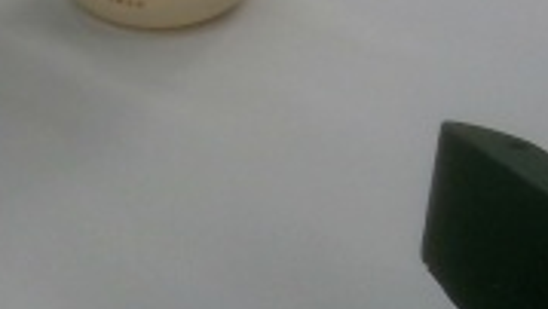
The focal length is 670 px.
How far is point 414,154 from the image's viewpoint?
0.921 feet

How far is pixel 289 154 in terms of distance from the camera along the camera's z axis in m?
0.272

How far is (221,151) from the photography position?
27.0 centimetres

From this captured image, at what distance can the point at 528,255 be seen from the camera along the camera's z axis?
0.089 metres

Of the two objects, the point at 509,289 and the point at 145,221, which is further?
the point at 145,221

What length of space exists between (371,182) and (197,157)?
67 millimetres

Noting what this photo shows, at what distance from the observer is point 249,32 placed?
0.332 metres

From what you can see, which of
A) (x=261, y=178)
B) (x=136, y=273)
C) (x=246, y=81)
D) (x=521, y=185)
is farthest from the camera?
(x=246, y=81)

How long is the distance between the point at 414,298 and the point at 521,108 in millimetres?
119

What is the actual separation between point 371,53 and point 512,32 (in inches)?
2.94

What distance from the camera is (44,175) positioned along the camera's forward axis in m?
0.248

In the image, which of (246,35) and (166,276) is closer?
(166,276)

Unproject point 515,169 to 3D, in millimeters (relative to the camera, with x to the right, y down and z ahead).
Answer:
(29, 2, 91)

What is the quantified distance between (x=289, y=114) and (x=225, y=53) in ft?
0.167

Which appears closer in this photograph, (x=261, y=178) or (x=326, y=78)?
(x=261, y=178)

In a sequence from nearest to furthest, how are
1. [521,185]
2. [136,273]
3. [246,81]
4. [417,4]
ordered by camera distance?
[521,185] → [136,273] → [246,81] → [417,4]

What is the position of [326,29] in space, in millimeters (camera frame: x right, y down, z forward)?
(24, -63, 339)

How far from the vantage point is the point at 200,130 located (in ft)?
0.909

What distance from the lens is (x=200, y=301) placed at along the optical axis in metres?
0.218

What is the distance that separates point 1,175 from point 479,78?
0.214m

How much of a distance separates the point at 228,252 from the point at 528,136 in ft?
0.457

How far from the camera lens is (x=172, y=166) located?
0.260 meters

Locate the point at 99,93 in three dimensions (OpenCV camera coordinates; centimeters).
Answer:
(-7.7, -2.7, 28.7)
